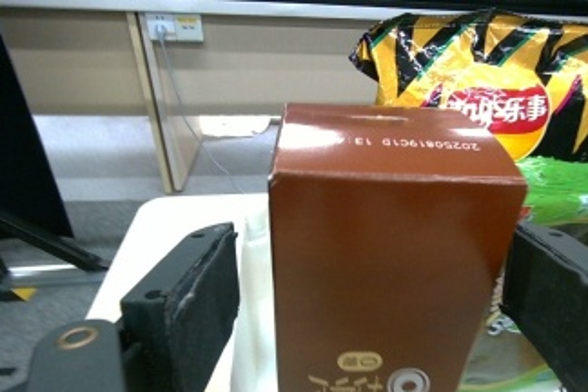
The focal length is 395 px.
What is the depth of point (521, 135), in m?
0.209
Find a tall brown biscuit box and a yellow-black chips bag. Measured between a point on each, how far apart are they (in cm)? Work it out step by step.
Tall brown biscuit box: pixel (384, 273), depth ~ 9.0 cm
Yellow-black chips bag: pixel (490, 82), depth ~ 20.8 cm
Difference across the image ~ 11.0 cm
Depth difference = 20.8 - 9.0 = 11.8 cm
Distance = sqrt(difference across the image**2 + depth difference**2) = sqrt(11.0**2 + 11.8**2) = 16.1 cm
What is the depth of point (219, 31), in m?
1.331
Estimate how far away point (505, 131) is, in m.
0.207
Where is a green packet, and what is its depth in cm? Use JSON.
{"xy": [583, 185], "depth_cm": 20.3}
